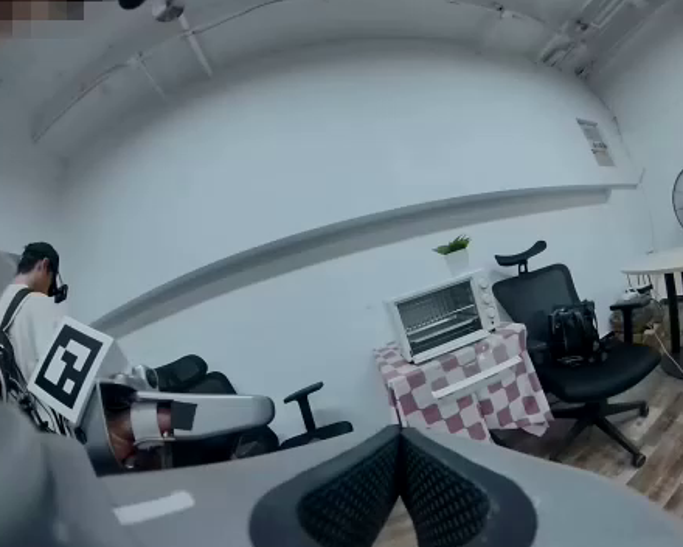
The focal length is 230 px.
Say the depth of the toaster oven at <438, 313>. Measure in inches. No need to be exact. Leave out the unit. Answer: 33
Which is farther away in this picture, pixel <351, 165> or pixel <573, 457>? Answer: pixel <351, 165>
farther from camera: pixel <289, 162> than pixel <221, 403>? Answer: Yes.
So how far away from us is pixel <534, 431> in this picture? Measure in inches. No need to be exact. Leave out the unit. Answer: 25
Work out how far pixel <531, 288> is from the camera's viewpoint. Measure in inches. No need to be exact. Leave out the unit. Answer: 43
